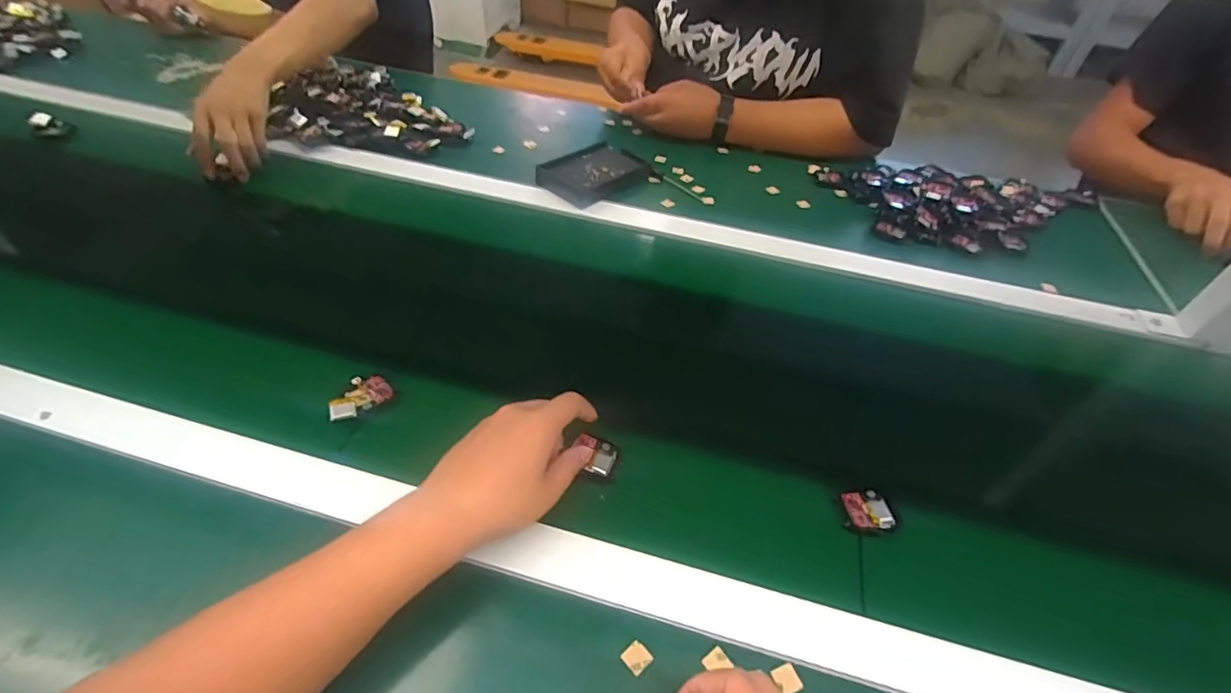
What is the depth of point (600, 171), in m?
0.747
